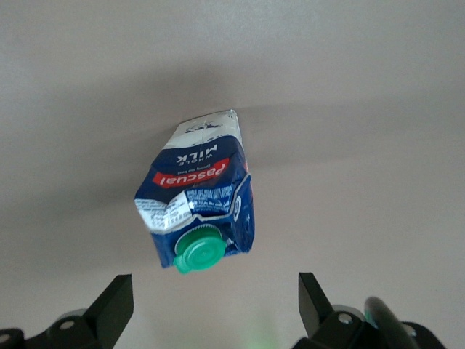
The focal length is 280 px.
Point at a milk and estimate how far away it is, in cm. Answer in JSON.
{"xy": [200, 211], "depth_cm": 18.0}
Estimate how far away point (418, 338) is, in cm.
9.1
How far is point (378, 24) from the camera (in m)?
0.312
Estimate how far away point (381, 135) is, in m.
0.369
